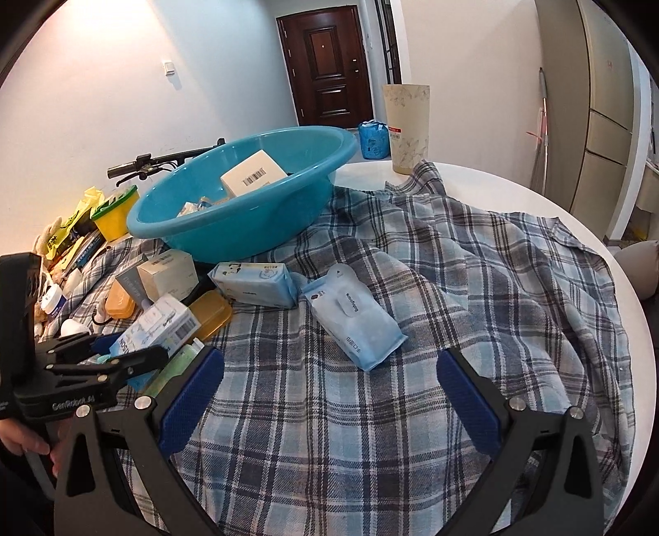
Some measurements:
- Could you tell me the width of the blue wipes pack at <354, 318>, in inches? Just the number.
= 1.6
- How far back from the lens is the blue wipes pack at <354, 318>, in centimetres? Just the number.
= 17.9
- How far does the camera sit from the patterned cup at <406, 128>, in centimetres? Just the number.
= 35.4
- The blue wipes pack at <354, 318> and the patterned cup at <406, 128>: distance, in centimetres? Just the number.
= 34.3
